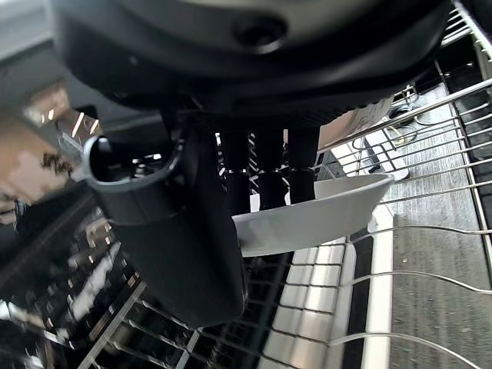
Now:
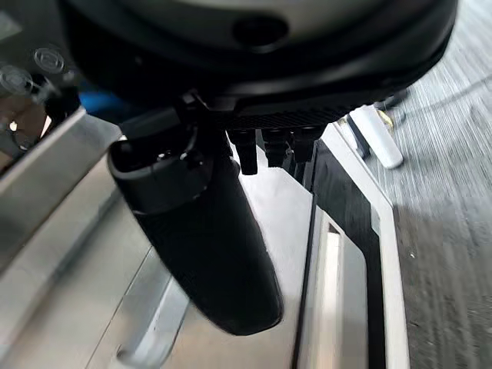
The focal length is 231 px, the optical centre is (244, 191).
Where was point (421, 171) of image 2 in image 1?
[424, 186]
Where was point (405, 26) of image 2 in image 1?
on the gripper
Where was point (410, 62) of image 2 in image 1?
on the gripper
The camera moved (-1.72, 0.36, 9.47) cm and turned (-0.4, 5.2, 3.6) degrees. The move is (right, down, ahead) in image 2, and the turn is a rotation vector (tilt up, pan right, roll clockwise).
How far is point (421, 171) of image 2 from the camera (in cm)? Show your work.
In image 1: (424, 186)
Lens distortion: small
Corrected for the turn = (424, 186) rotated by (0.4, -5.2, -3.6) degrees = (392, 175)
Disparity in x = 392 - 421 = -29 px
Pixels from centre = 392 - 244 = 148 px
Depth = (focal length · move right - pixels from centre · move ahead) / disparity = (231 · (-1.72) - 148 · 9.47) / (-29) = (-397.32 - 1401.56) / (-29) = -1798.88 / (-29) = 62.0 cm
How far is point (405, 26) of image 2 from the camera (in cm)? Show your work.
In image 1: it moves with the camera, so can't triangulate
Estimated depth ≈ 4.3 cm
